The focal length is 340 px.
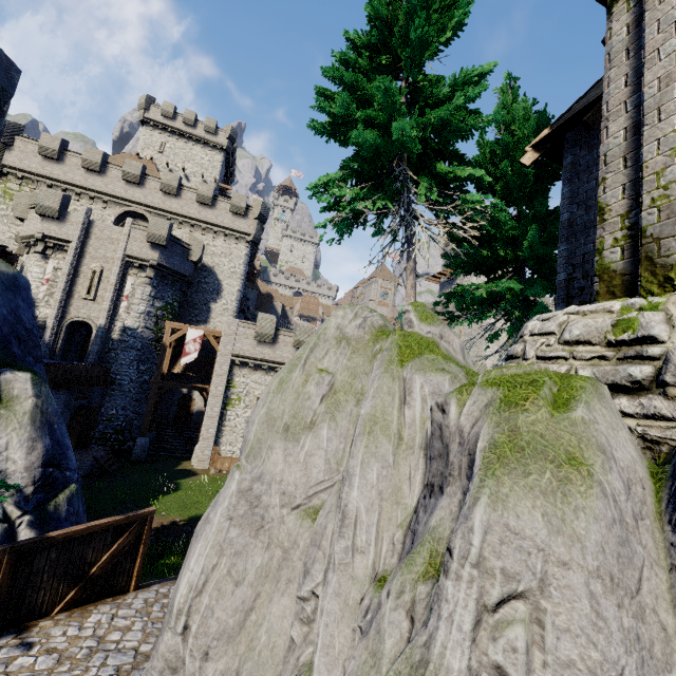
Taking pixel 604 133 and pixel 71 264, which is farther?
pixel 71 264

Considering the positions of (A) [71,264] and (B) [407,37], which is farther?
(A) [71,264]

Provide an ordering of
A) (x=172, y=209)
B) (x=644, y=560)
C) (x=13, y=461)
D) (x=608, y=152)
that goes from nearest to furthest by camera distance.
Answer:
(x=644, y=560) < (x=608, y=152) < (x=13, y=461) < (x=172, y=209)

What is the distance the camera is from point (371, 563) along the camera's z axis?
129 inches

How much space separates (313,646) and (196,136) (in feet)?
173

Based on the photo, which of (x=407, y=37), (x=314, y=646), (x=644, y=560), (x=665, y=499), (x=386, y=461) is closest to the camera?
(x=644, y=560)

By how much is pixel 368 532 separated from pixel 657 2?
259 inches

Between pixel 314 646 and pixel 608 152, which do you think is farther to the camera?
pixel 608 152

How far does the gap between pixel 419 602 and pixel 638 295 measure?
3.53m

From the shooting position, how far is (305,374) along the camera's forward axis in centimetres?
612

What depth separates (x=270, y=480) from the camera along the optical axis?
486 cm

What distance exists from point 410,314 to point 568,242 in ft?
15.4

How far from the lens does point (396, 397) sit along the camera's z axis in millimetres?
4469

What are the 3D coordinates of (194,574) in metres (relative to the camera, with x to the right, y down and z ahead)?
(-1.74, 2.88, 4.12)

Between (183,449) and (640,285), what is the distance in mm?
29456

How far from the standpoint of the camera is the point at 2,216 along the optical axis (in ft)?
87.4

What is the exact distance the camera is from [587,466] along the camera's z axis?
1.94m

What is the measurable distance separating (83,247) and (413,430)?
2935 cm

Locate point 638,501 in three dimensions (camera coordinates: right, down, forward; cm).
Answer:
(177, 96, 199)

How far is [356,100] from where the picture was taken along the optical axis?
905cm

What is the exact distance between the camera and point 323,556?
3.64 metres

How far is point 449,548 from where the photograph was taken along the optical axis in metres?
1.79

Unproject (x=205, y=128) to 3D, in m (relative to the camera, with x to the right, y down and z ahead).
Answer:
(-17.12, -27.08, 43.66)
